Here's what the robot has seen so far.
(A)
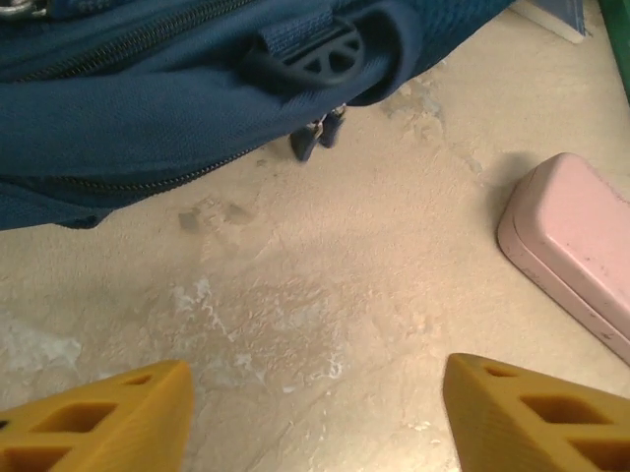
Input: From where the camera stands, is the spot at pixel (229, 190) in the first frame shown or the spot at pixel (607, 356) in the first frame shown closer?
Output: spot at pixel (229, 190) in the first frame shown
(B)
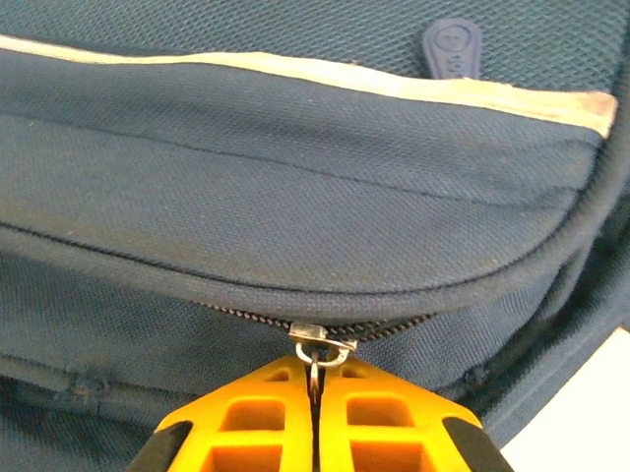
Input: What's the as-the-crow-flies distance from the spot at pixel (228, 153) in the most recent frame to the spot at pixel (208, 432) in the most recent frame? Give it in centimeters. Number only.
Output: 5.3
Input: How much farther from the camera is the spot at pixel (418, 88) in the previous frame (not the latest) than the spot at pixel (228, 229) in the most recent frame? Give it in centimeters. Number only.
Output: 15.3
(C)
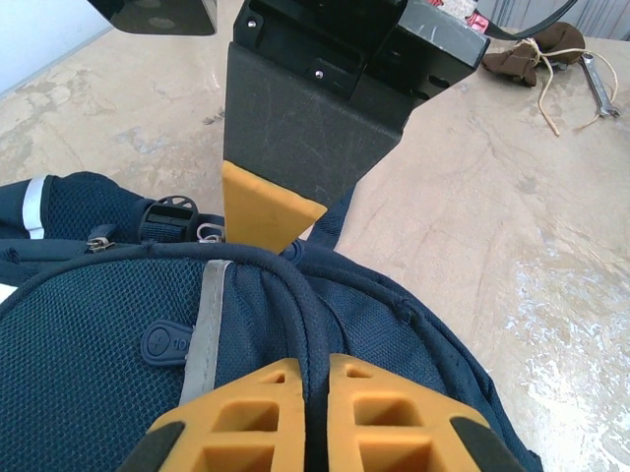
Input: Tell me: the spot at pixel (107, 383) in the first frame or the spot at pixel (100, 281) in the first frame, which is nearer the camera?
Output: spot at pixel (107, 383) in the first frame
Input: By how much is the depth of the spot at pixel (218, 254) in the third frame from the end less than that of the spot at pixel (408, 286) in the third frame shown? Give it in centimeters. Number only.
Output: 11.2
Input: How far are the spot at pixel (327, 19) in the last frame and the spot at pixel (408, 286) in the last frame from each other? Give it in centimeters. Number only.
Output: 20.3
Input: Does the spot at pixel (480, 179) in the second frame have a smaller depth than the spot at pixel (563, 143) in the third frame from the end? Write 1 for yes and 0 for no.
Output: 1
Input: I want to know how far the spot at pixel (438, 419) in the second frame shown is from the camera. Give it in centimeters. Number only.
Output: 6.2
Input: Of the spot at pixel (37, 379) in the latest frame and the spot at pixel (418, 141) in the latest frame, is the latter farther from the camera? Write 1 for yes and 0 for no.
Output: 1
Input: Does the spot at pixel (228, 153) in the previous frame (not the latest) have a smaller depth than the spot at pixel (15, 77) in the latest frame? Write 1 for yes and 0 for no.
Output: 1
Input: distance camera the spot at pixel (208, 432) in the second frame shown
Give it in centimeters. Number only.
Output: 6.1
